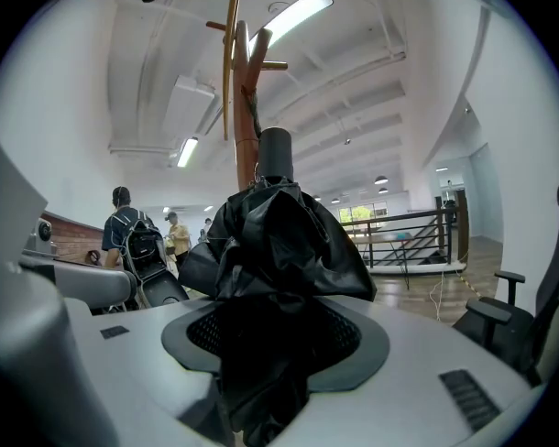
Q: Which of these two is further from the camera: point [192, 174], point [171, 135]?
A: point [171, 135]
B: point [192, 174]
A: B
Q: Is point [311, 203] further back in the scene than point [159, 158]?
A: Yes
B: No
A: B
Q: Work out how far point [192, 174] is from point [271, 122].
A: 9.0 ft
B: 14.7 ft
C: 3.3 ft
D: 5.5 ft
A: A
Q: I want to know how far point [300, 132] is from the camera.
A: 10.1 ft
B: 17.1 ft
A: A
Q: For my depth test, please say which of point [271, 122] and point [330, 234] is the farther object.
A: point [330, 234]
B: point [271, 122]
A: B
